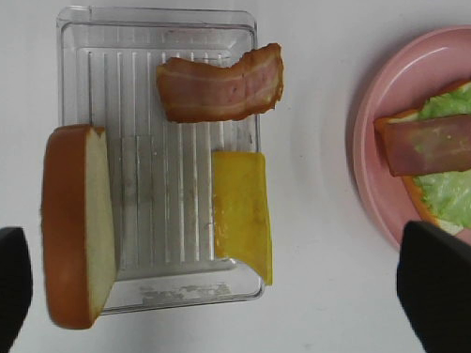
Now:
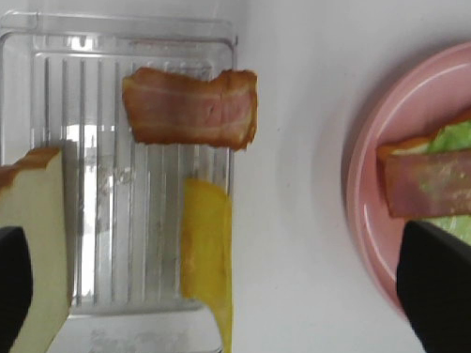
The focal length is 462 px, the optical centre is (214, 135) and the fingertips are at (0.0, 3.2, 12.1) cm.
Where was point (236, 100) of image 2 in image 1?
[261, 72]
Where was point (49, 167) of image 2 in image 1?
[101, 138]
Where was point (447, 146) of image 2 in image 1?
[433, 114]
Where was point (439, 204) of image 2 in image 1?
[432, 162]
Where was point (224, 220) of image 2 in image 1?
[258, 170]
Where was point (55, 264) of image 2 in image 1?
[107, 223]
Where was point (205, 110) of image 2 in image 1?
[228, 90]
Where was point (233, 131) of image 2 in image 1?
[259, 98]
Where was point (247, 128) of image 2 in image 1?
[274, 90]
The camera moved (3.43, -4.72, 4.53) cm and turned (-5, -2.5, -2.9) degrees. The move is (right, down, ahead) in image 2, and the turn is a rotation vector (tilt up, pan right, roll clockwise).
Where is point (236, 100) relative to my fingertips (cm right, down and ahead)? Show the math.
Same point in image 1: (261, 72)
Lens distortion: small
Without the rotation = (261, 72) rotated by (5, 2.5, 2.9) degrees = (287, 33)
Disparity in y = 33 - 100 = -67 px
Pixels from centre = 33 - 135 = -102 px
Depth = (focal length · move down - pixels from centre · move ahead) / disparity = (462 · (-4.72) - (-102) · 4.53) / (-67) = (-2180.64 - (-462.06)) / (-67) = -1718.58 / (-67) = 25.7 cm
Right of the camera = (x - centre x) · depth / focal length = (236 - 214) · 25.7 / 462 = 1.2 cm
Down from the camera = (y - centre y) · depth / focal length = (100 - 135) · 25.7 / 462 = -1.9 cm
Offset = (right, down, depth) - fingertips = (1.2, -1.9, 25.7) - (0.0, 3.2, 12.1) = (1.2, -5.1, 13.6) cm
Would the fingertips close on that exact spot? no
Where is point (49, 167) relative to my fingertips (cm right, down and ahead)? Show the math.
Same point in image 1: (101, 138)
Lens distortion: small
Without the rotation = (101, 138) rotated by (5, 2.5, 2.9) degrees = (123, 93)
Disparity in x = 123 - 49 = 74 px
Pixels from centre = 123 - 214 = -91 px
Depth = (focal length · move right - pixels from centre · move ahead) / disparity = (462 · 3.43 - (-91) · 4.53) / 74 = (1584.66 - (-412.23)) / 74 = 1996.89 / 74 = 27.0 cm
Right of the camera = (x - centre x) · depth / focal length = (49 - 214) · 27.0 / 462 = -9.6 cm
Down from the camera = (y - centre y) · depth / focal length = (167 - 135) · 27.0 / 462 = 1.9 cm
Offset = (right, down, depth) - fingertips = (-9.6, 1.9, 27.0) - (0.0, 3.2, 12.1) = (-9.6, -1.3, 14.9) cm
Would the fingertips close on that exact spot? no
